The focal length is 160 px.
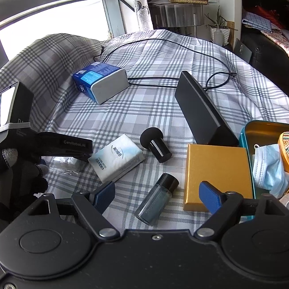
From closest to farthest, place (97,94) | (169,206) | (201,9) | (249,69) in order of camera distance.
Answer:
(169,206)
(97,94)
(249,69)
(201,9)

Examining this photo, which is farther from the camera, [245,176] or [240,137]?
[240,137]

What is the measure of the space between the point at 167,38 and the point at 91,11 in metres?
0.89

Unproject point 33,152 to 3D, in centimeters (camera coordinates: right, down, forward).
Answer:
(-14.1, 1.0, 17.6)

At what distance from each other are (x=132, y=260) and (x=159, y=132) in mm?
223

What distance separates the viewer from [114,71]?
373mm

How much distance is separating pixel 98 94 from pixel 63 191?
0.23 m

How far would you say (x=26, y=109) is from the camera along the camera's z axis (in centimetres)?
15.6

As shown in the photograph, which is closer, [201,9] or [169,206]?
[169,206]

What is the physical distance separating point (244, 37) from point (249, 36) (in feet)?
0.14

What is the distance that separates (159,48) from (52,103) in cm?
41.2

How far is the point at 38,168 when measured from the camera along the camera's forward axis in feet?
0.66

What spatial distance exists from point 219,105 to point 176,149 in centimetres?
14.7

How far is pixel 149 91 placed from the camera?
1.270ft

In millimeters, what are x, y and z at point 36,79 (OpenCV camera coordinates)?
(-284, -165, 341)

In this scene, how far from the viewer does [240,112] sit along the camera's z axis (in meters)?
0.30

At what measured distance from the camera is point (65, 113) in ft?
1.34

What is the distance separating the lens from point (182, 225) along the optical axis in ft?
0.62

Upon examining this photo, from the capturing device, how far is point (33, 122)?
1.129ft

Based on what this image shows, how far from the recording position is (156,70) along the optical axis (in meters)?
0.46

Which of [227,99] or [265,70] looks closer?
[227,99]

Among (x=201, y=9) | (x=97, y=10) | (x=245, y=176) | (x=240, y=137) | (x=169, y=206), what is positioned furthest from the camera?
(x=97, y=10)

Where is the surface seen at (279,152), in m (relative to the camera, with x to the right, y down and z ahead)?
(0.206, 0.011, 0.193)
